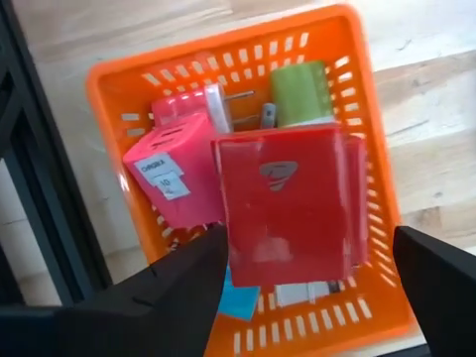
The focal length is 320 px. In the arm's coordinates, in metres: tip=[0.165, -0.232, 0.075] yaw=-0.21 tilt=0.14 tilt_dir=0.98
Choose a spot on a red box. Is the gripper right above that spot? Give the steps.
Red box: at (287, 202)
Where the gripper would land: (313, 234)
Gap right in the picture: about -0.010 m
Gap up in the picture: about 0.011 m
Picture right, in the arm's axes = (cos(yaw), sin(yaw)) = (cos(-0.21), sin(-0.21)) = (0.978, -0.208)
Picture up, in the arm's axes = (-sin(yaw), cos(yaw)) = (0.208, 0.978)
Move = gap right * picture right + gap up * picture up = -0.010 * (0.978, -0.208) + 0.011 * (0.208, 0.978) = (-0.007, 0.013) m
Goal = tip + move = (0.165, -0.232) + (-0.007, 0.013) = (0.158, -0.219) m
Length of the move = sqrt((-0.007)^2 + 0.013^2) = 0.015 m
Lined up (within 0.02 m)? 0.015 < 0.02, so yes
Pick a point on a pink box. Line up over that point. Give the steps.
Pink box: at (168, 173)
Where the gripper would land: (313, 234)
Gap right in the picture: about -0.054 m
Gap up in the picture: about 0.019 m
Picture right, in the arm's axes = (cos(yaw), sin(yaw)) = (cos(-0.21), sin(-0.21)) = (0.978, -0.208)
Picture up, in the arm's axes = (-sin(yaw), cos(yaw)) = (0.208, 0.978)
Move = gap right * picture right + gap up * picture up = -0.054 * (0.978, -0.208) + 0.019 * (0.208, 0.978) = (-0.049, 0.030) m
Goal = tip + move = (0.165, -0.232) + (-0.049, 0.030) = (0.116, -0.202) m
Length of the move = sqrt((-0.049)^2 + 0.030^2) = 0.057 m
Already lined up (within 0.02 m)? 0.057 >= 0.02, so no
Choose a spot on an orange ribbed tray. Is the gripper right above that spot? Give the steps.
Orange ribbed tray: at (374, 139)
Where the gripper would land: (313, 234)
Gap right in the picture: about 0.028 m
Gap up in the picture: about 0.031 m
Picture right, in the arm's axes = (cos(yaw), sin(yaw)) = (cos(-0.21), sin(-0.21)) = (0.978, -0.208)
Picture up, in the arm's axes = (-sin(yaw), cos(yaw)) = (0.208, 0.978)
Move = gap right * picture right + gap up * picture up = 0.028 * (0.978, -0.208) + 0.031 * (0.208, 0.978) = (0.034, 0.024) m
Goal = tip + move = (0.165, -0.232) + (0.034, 0.024) = (0.199, -0.208) m
Length of the move = sqrt(0.034^2 + 0.024^2) = 0.042 m
Lined up (within 0.02 m)? 0.042 >= 0.02, so no
